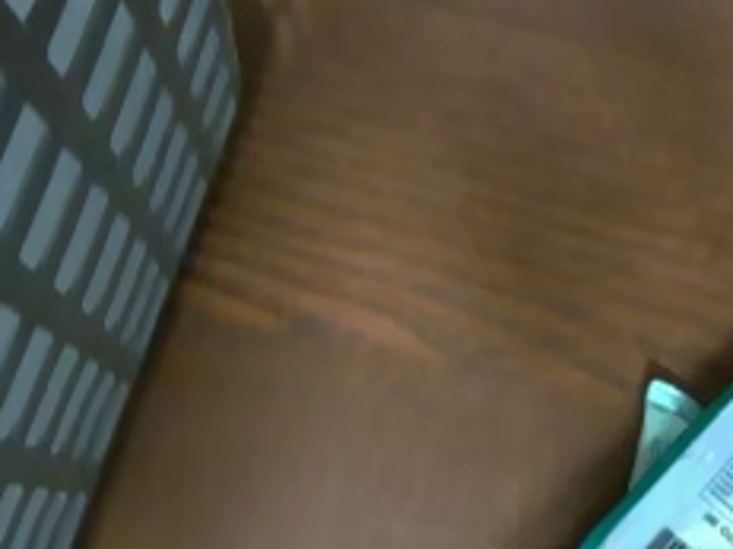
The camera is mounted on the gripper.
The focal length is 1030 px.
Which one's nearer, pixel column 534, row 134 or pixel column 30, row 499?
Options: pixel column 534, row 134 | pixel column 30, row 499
pixel column 30, row 499
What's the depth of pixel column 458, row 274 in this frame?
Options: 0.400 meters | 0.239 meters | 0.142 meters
0.400 meters
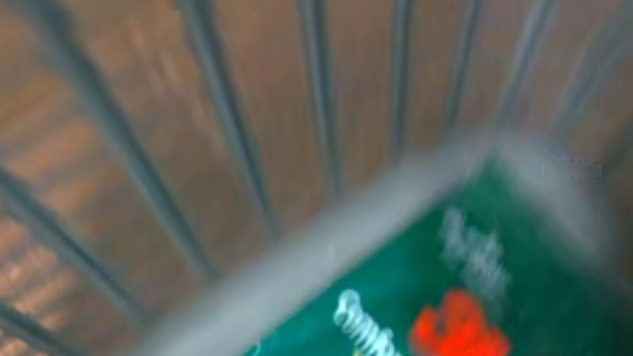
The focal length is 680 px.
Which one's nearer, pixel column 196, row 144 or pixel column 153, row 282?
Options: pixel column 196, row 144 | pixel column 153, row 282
pixel column 196, row 144
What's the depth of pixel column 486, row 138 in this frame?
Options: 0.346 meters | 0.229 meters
0.346 meters
